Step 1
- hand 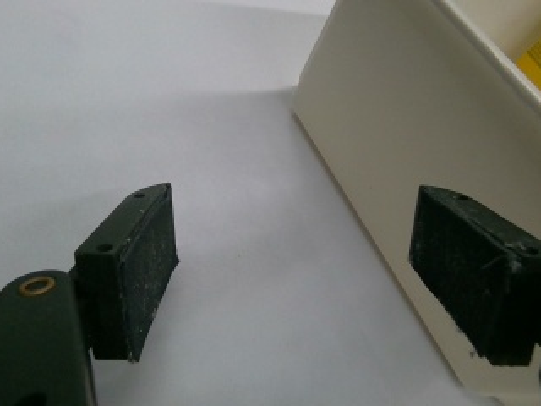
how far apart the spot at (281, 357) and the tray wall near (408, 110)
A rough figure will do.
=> Roughly 10 centimetres
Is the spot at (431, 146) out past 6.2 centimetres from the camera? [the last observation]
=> Yes
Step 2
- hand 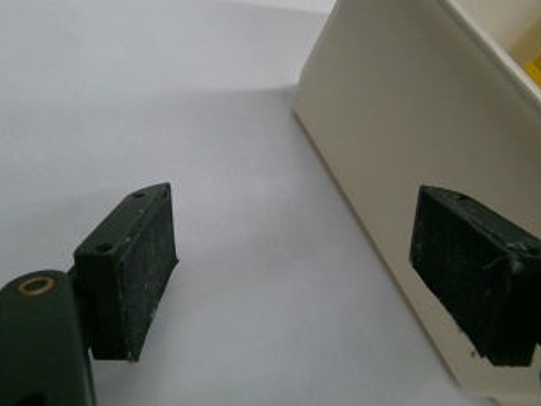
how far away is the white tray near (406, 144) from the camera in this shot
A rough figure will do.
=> Roughly 14 centimetres
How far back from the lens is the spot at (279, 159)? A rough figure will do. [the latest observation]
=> Roughly 17 centimetres
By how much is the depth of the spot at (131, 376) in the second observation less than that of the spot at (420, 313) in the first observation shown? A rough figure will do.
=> 5 centimetres
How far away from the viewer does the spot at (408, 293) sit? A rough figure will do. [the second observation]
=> Roughly 15 centimetres
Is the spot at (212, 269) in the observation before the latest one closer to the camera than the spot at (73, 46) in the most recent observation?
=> Yes
